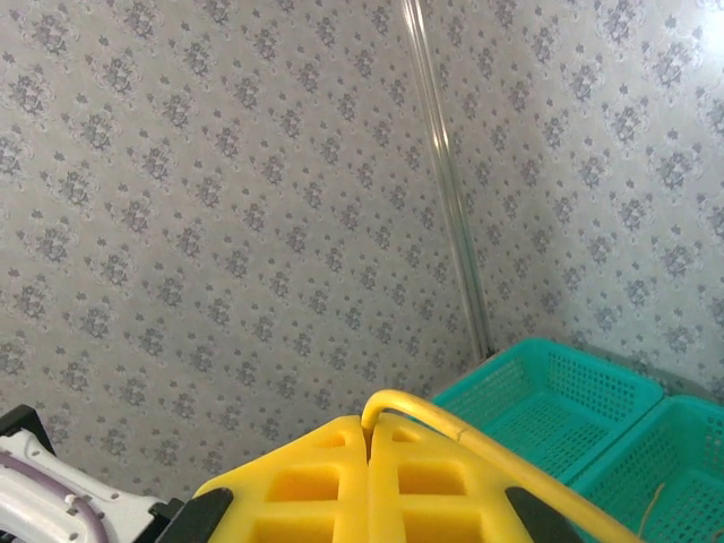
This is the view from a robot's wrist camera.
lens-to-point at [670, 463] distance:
618 millimetres.
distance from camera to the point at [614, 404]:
726 millimetres.
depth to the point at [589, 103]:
629 millimetres.
